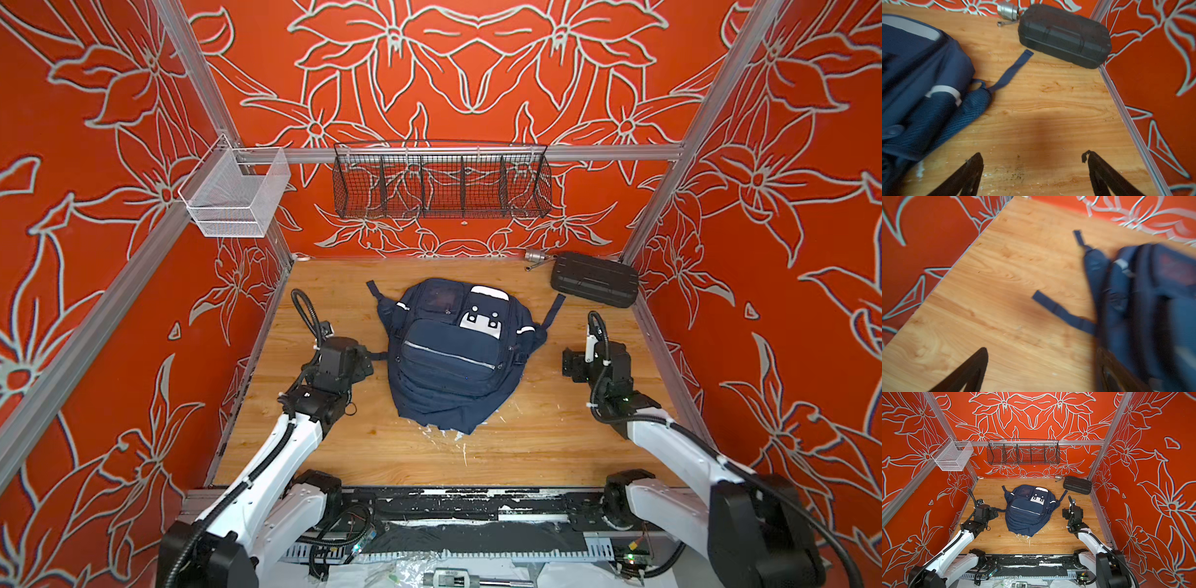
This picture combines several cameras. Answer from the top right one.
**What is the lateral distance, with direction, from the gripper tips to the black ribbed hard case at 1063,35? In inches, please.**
Right by 2.9 in

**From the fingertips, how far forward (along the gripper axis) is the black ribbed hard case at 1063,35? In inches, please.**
Around 9.6 in

